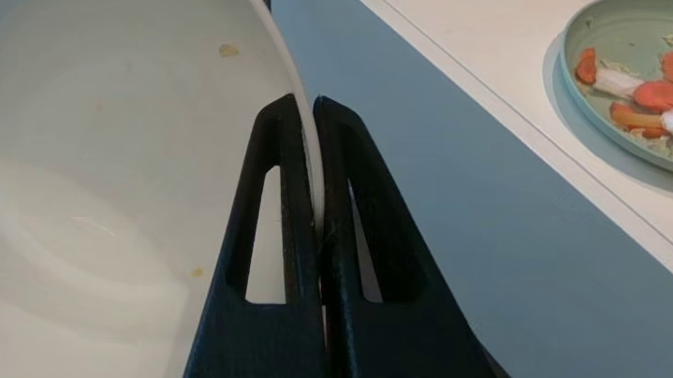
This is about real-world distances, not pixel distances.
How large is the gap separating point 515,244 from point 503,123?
12.2cm

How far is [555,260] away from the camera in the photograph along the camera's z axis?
0.53 m

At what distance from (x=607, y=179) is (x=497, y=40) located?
0.16m

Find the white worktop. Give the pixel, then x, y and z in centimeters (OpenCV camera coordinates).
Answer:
(501, 13), at (15.0, -16.3, 57.2)

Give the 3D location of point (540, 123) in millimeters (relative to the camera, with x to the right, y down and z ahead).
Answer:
(160, -53, 504)

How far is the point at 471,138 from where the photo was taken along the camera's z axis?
539 mm

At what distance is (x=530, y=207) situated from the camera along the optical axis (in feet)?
1.72

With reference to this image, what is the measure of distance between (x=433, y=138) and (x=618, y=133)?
0.527 feet

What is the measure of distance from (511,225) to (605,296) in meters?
0.09

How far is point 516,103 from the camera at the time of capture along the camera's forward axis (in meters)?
0.52

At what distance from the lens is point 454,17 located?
566 millimetres

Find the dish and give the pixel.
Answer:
(14,126)

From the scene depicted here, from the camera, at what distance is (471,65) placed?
53.5cm

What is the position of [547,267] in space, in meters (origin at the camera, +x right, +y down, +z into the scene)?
(0.175, 0.065, 0.545)

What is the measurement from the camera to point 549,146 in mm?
493

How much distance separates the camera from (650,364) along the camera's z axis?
0.50 meters
